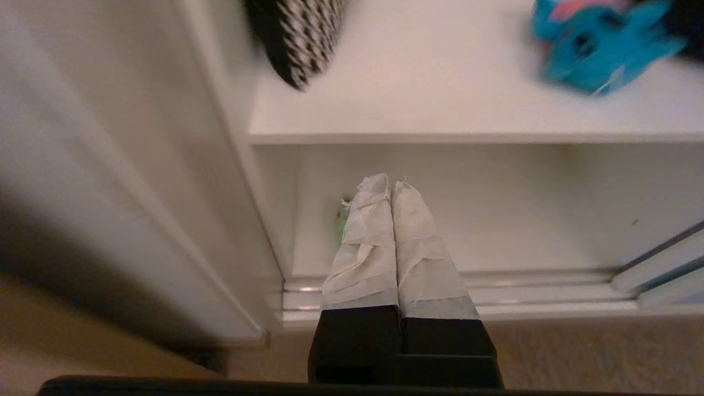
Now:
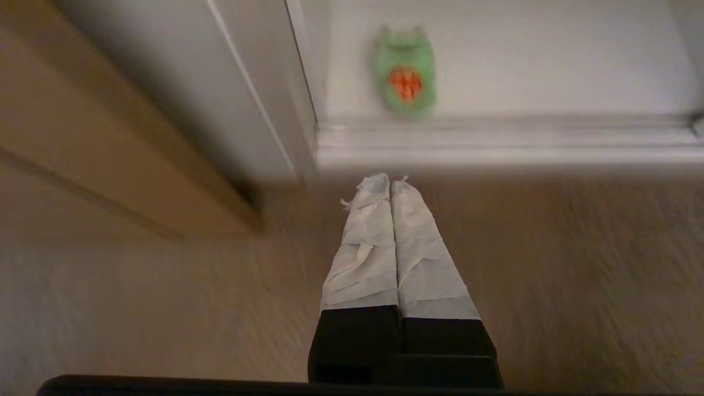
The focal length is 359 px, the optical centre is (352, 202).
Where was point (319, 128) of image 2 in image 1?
[286, 290]
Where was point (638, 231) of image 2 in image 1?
[583, 381]
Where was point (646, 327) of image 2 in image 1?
out of view
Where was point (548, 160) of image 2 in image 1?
[496, 316]
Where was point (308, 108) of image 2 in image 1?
[277, 280]
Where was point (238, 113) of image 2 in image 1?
[211, 308]
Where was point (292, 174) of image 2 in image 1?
[260, 333]
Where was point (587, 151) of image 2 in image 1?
[529, 307]
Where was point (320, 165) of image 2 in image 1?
[286, 326]
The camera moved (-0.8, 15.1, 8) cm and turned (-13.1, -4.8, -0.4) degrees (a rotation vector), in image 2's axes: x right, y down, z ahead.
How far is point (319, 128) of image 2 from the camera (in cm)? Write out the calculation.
Same point in image 1: (286, 290)
Lens distortion: small
Corrected for the turn = (286, 290) rotated by (13.1, 4.8, 0.4) degrees = (318, 205)
Parallax in y = 205 - 128 = 77 px
Pixels from centre = 205 - 202 = 3 px
Depth = (focal length * move down - pixels from centre * move ahead) / parallax = (359 * 15.1 - 3 * 8) / 77 = (5420.9 - 24) / 77 = 5396.9 / 77 = 70.1 cm
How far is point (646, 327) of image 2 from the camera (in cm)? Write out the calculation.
Same point in image 1: out of view, so can't triangulate
Depth: about 63.2 cm
